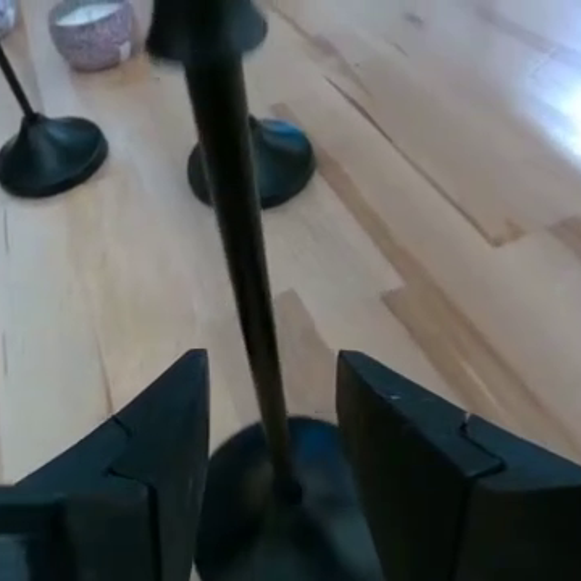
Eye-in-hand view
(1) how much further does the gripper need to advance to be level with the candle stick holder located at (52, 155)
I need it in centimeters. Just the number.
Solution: 21.2
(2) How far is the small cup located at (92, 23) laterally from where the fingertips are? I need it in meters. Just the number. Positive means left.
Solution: 0.108
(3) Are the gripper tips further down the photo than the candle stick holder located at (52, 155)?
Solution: yes
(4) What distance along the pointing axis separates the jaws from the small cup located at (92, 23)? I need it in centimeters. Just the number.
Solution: 30.2
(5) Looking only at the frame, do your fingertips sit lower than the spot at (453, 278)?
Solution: yes
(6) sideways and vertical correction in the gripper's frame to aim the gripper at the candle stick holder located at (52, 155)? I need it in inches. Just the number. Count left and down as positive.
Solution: (4.5, -0.8)
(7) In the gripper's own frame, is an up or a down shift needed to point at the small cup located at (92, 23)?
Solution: up
